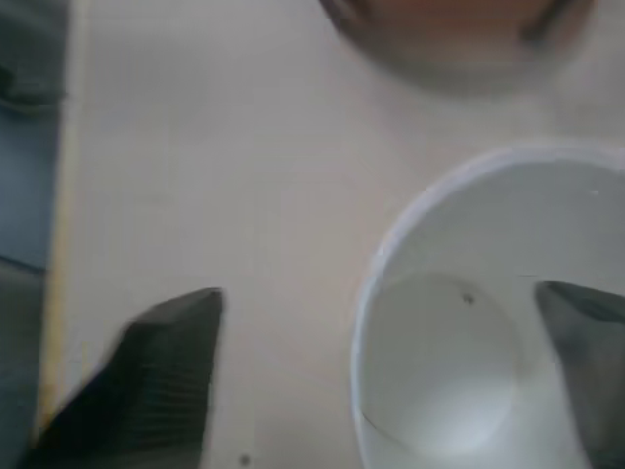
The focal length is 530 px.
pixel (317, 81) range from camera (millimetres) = 182
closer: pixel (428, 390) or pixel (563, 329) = pixel (563, 329)
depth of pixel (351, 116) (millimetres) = 180
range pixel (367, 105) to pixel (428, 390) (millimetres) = 95
